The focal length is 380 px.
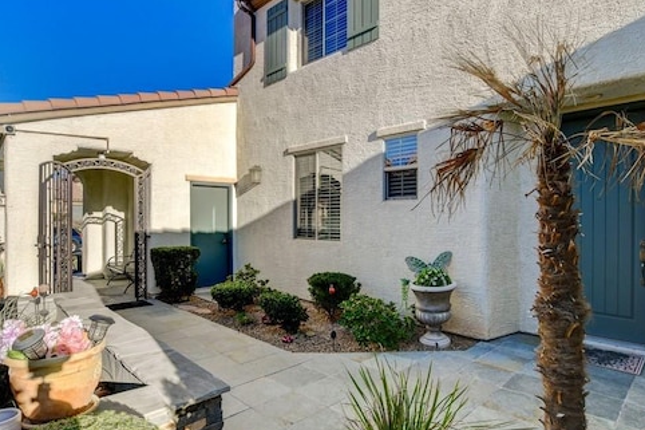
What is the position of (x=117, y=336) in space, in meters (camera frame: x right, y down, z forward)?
(-2.02, 1.20, 3.83)

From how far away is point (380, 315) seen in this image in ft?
16.8

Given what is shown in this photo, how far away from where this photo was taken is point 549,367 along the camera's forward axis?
1.80 meters

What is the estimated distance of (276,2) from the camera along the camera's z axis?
8.64m

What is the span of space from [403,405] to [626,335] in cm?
408

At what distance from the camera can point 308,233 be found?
7.85 metres

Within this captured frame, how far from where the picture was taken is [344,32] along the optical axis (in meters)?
7.41

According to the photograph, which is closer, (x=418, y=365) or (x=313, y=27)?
(x=418, y=365)

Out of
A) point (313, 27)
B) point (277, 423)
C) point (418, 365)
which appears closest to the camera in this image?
point (277, 423)

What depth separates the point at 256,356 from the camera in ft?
16.0

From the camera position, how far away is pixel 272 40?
344 inches

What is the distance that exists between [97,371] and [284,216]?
580 centimetres

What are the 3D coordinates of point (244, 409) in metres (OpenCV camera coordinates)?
(-0.71, 1.78, 3.49)

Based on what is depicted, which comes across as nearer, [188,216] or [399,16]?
[399,16]

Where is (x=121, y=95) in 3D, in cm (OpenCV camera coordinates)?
(-411, -244, 800)

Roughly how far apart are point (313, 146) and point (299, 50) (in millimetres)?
2382

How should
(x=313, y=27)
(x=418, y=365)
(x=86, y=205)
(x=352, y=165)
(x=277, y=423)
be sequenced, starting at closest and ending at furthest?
(x=277, y=423), (x=418, y=365), (x=352, y=165), (x=313, y=27), (x=86, y=205)

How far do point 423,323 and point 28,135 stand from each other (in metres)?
7.57

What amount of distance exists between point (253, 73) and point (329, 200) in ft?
13.7

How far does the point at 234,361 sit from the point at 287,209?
4.00m

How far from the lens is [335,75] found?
23.8 feet

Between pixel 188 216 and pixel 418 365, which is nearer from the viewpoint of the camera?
pixel 418 365

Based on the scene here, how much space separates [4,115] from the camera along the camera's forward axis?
6811 millimetres
